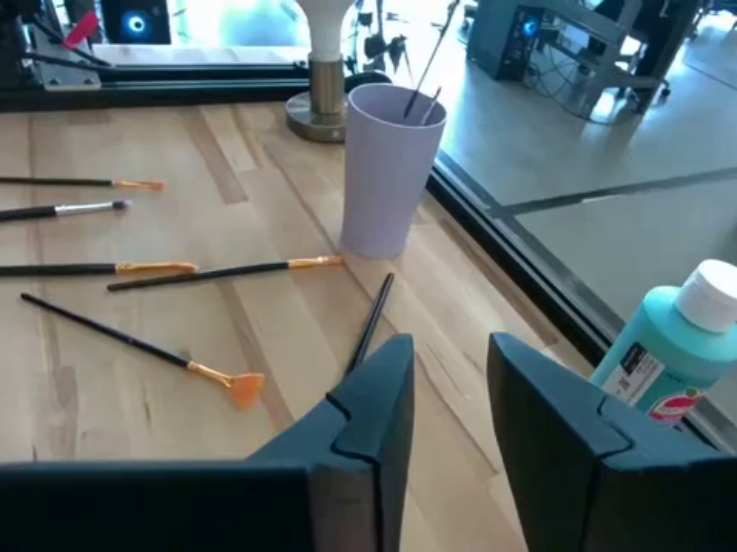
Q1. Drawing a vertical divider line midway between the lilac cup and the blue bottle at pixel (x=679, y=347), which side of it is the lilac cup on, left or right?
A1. left

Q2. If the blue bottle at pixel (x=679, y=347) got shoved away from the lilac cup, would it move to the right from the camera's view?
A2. yes

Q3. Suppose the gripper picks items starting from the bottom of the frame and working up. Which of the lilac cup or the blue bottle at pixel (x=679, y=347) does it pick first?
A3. the blue bottle

